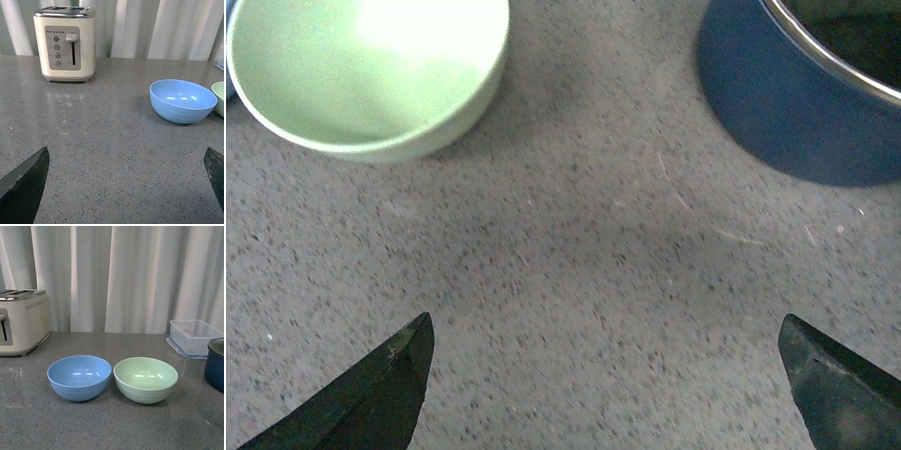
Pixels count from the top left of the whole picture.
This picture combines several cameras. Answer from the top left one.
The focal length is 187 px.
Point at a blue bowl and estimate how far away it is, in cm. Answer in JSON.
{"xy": [182, 100], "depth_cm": 44.2}
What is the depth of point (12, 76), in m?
0.58
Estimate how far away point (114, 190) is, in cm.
25.0
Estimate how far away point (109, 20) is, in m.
0.71
